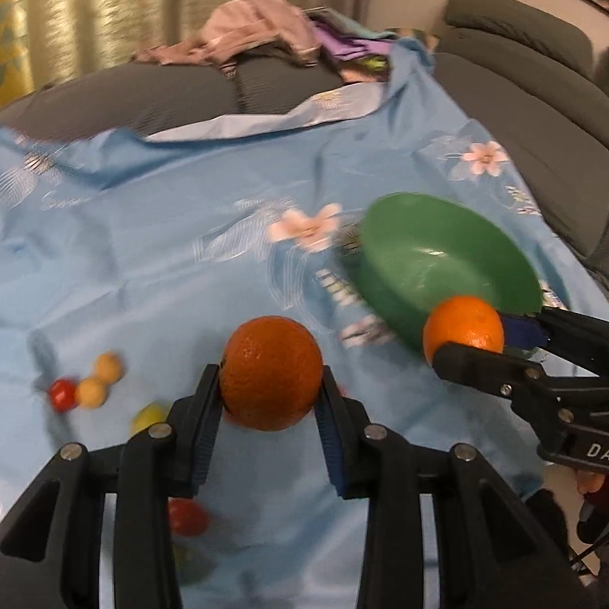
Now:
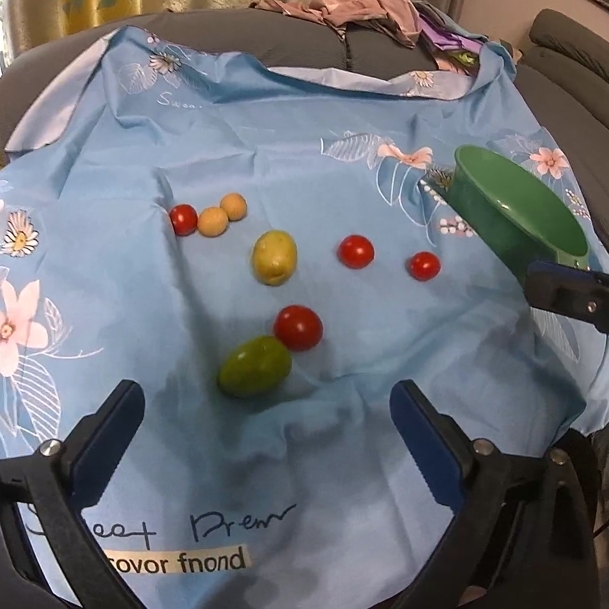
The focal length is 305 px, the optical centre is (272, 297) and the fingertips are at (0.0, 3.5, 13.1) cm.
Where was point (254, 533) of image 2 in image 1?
out of view
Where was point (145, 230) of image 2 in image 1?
[33, 415]
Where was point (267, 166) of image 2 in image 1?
[141, 297]
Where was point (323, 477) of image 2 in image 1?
out of view
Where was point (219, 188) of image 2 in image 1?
[96, 338]
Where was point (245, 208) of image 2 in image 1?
[120, 368]
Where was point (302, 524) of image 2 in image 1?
out of view
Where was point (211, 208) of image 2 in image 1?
[87, 379]
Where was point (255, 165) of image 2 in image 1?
[129, 298]
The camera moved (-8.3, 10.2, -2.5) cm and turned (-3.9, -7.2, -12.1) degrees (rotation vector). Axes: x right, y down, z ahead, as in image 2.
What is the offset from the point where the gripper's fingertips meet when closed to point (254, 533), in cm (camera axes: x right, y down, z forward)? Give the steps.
Same point in image 1: out of view, so can't triangulate
Depth by eye ≈ 11.8 cm
Right of the camera ≈ -0.9 cm
Down from the camera ≈ 11.8 cm
Offset = (right, down, depth) − fingertips = (-0.9, 11.8, 11.8) − (0.0, 3.5, 13.1) = (-0.9, 8.3, -1.3) cm
Between the fingers? no
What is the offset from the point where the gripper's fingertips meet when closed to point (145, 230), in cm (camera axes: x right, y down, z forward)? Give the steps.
Same point in image 1: (33, 415)
Lens distortion: too large to triangulate
Depth by eye ≈ 22.6 cm
Right of the camera ≈ -10.2 cm
Down from the camera ≈ -5.3 cm
Offset = (right, down, depth) − fingertips = (-10.2, -5.3, 22.6) − (0.0, 3.5, 13.1) = (-10.2, -8.8, 9.5) cm
Between the fingers? no
